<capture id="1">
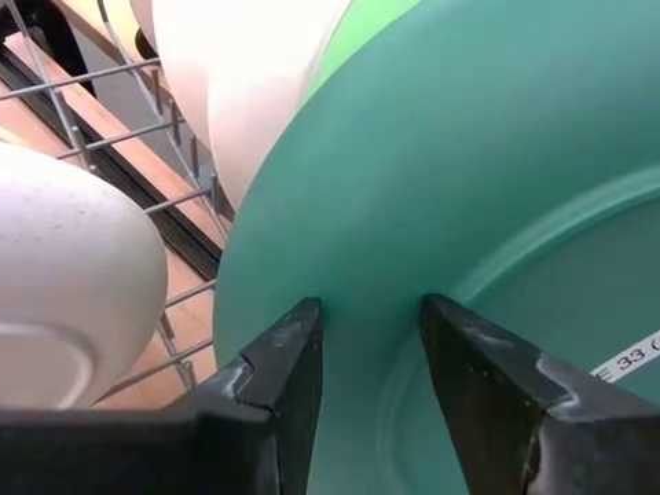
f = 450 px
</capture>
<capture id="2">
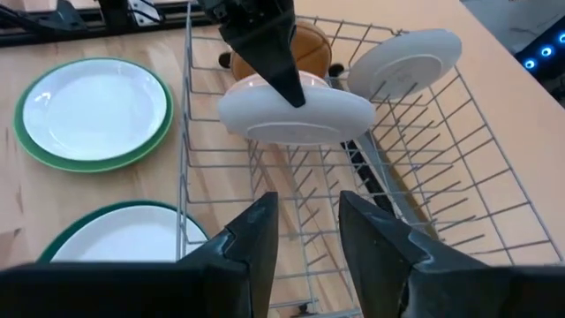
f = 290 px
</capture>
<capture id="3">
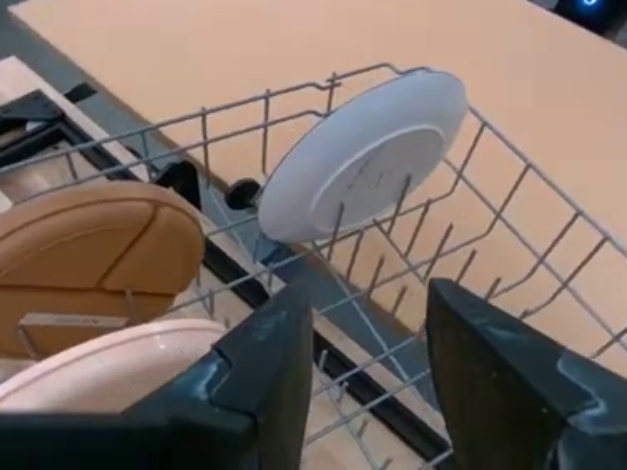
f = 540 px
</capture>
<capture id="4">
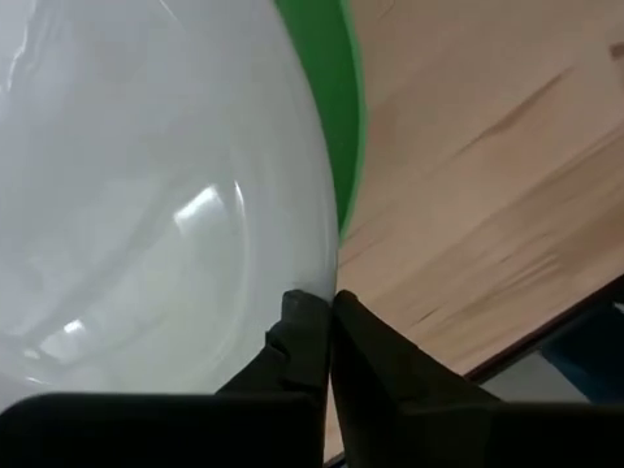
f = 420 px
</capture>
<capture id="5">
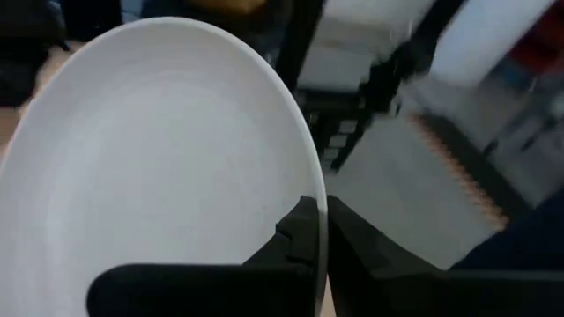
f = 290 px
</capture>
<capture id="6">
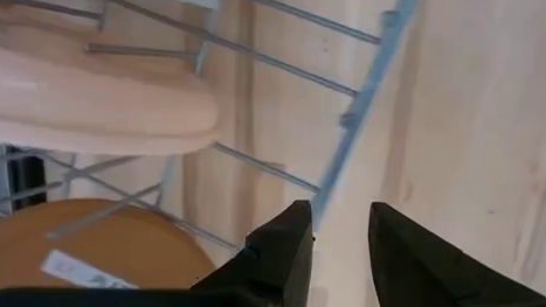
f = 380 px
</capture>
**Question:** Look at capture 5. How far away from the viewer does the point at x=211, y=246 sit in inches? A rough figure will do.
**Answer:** ~5 inches

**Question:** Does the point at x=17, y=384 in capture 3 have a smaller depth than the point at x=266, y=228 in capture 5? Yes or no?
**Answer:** no

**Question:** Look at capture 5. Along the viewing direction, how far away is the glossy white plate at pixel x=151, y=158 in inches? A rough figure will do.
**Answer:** ~6 inches

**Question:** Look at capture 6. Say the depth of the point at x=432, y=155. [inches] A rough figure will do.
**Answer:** ~10 inches

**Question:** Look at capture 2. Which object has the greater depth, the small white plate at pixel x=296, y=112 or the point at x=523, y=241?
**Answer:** the point at x=523, y=241

